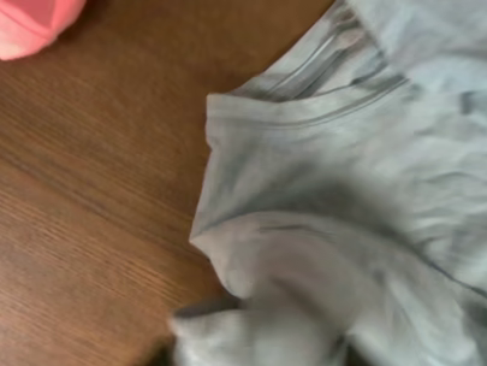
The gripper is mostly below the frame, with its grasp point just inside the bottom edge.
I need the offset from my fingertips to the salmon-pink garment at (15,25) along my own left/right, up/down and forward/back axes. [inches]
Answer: left 4.7 / up 2.9 / forward 5.4
